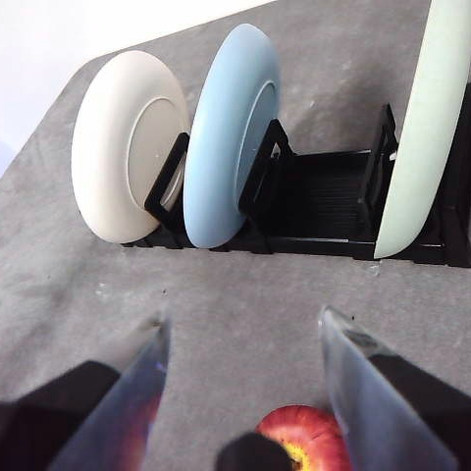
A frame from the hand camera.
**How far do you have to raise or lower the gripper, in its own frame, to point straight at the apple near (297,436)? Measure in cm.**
14.0 down

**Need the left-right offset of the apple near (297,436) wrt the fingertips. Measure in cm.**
3.1 to the right

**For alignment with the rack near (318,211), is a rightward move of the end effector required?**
yep

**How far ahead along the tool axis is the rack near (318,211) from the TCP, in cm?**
29.8

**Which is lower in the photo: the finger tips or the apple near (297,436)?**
the apple near (297,436)

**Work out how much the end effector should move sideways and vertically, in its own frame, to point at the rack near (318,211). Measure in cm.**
7.1 to the right; 6.4 down

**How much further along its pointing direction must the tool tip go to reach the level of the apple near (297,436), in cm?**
9.2

